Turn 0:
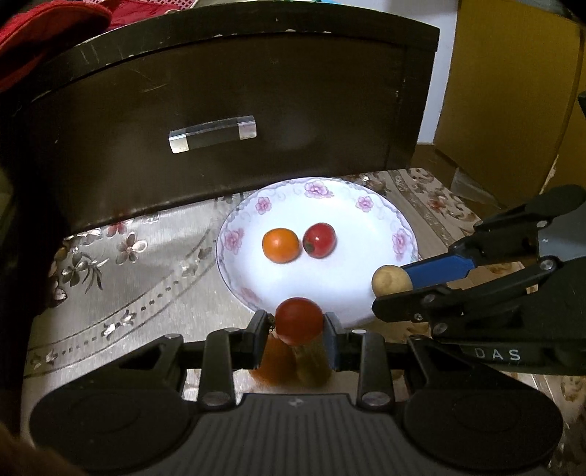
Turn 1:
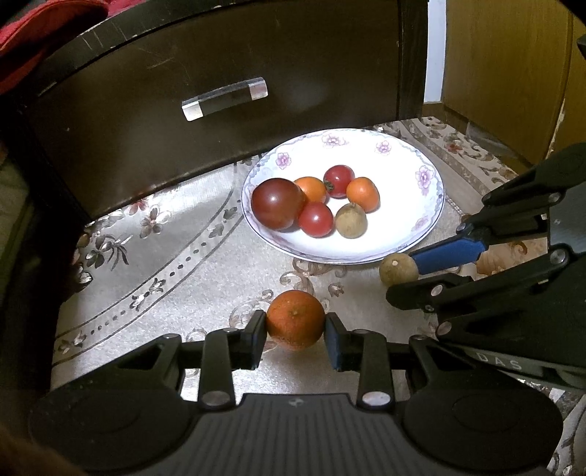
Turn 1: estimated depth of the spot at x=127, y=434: 3.9 cm
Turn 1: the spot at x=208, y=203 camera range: 28.2 cm
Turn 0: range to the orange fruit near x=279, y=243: 23.8 cm
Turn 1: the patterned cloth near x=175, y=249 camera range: 25.0 cm
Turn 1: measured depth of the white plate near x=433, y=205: 20.2 cm
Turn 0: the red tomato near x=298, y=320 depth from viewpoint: 14.3 cm
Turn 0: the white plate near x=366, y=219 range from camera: 28.0 cm
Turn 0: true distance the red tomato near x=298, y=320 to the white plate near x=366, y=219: 17.1 cm
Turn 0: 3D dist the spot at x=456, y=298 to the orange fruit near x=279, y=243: 15.8 cm
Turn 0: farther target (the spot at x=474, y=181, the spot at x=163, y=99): the spot at x=474, y=181
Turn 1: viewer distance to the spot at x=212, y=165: 31.0 cm
